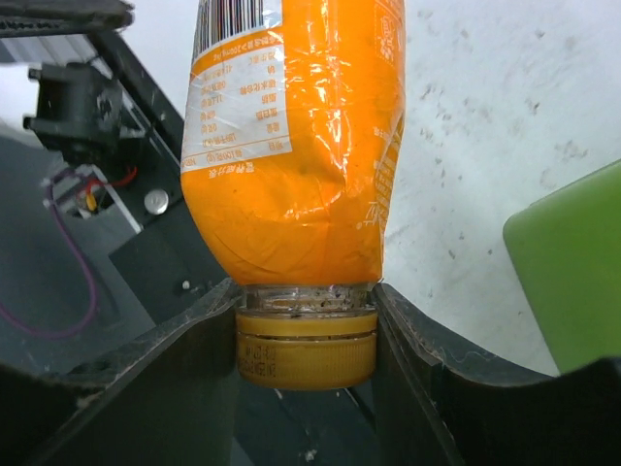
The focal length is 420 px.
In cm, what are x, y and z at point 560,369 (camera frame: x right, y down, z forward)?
(28.0, 15.3, 46.6)

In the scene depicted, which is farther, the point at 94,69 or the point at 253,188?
the point at 94,69

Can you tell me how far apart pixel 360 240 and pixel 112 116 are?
1.300ft

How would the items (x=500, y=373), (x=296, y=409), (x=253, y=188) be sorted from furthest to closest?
(x=296, y=409)
(x=253, y=188)
(x=500, y=373)

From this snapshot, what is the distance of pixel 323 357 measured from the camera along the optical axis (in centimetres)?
10.2

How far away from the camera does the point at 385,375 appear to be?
106 mm

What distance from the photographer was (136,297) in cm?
50.3

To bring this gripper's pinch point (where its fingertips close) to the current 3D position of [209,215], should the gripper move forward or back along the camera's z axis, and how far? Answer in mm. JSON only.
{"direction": "back", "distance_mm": 40}

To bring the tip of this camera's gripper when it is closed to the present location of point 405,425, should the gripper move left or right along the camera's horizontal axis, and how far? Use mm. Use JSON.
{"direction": "right", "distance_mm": 21}

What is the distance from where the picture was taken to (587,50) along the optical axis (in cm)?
51.2

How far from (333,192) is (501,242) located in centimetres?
45.2

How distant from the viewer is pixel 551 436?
0.040 metres

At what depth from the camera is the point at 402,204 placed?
1.653 feet

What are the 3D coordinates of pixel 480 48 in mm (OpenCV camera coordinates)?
(212, -230, 520)

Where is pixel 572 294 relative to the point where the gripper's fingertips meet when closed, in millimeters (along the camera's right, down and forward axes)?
(240, 38, 228)

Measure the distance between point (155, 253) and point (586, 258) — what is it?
1.446 ft

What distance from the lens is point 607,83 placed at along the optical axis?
50.7 centimetres

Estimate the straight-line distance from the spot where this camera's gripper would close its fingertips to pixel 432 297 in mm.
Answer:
374

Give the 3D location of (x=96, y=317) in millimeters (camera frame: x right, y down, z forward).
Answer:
(-257, 102, 504)

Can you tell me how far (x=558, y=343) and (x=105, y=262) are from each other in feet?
1.714

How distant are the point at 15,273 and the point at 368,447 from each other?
0.470 m

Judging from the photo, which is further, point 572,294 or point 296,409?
point 296,409

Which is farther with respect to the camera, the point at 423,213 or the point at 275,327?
the point at 423,213

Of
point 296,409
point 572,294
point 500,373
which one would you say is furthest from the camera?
point 296,409

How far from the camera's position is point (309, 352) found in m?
0.102

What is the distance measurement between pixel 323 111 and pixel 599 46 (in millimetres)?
583

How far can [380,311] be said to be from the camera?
0.113 metres
